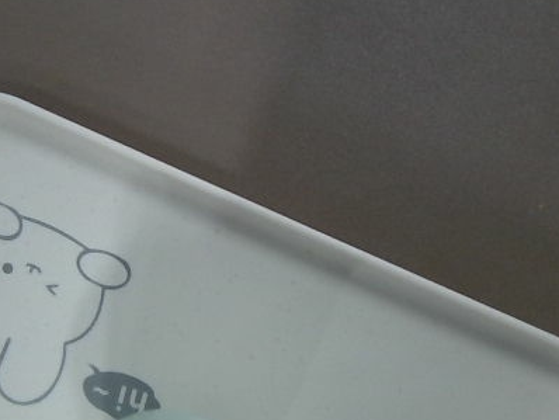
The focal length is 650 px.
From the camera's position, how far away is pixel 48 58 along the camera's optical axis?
0.221 metres

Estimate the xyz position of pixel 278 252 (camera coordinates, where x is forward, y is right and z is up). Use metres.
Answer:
(0.216, 0.000, -0.014)

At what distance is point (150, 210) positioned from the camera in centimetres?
21.7

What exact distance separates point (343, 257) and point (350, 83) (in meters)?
0.058

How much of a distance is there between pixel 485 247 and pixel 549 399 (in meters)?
0.052

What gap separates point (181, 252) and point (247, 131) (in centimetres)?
4.7

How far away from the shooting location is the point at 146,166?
215 mm

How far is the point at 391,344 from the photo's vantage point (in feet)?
0.708

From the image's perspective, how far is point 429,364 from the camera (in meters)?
0.216

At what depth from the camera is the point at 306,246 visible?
0.215 m

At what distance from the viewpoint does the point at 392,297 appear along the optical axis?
21.5 cm

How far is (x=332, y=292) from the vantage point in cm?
21.6

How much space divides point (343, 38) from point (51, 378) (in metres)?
0.153

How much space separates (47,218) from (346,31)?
119 millimetres

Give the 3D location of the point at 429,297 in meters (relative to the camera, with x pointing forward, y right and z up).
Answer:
(0.214, 0.048, -0.028)

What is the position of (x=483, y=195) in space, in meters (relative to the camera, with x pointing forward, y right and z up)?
(0.220, 0.066, 0.004)

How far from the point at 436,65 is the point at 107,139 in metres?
0.111

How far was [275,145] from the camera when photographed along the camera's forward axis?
22.0cm
